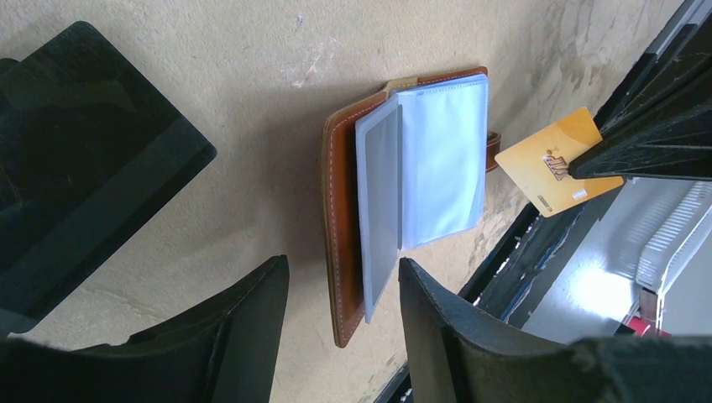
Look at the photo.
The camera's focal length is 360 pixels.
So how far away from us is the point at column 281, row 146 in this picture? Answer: 0.162 m.
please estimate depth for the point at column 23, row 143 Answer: 0.101 m.
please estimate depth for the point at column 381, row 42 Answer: 0.176 m.
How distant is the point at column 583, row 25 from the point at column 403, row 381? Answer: 0.319 m.
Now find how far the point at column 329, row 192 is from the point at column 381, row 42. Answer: 0.088 m.
